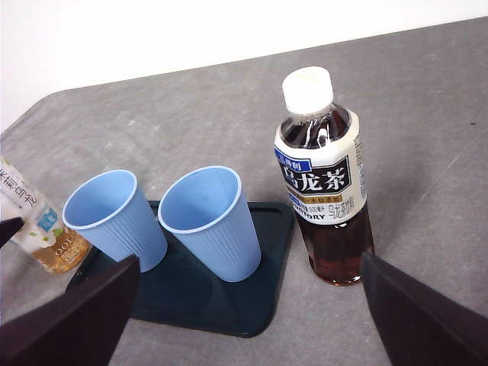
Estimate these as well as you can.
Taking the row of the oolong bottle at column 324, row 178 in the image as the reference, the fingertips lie below it.
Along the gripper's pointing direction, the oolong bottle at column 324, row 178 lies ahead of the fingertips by 0.113 meters.
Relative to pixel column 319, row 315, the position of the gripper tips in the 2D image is higher.
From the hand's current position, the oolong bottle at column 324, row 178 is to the right.
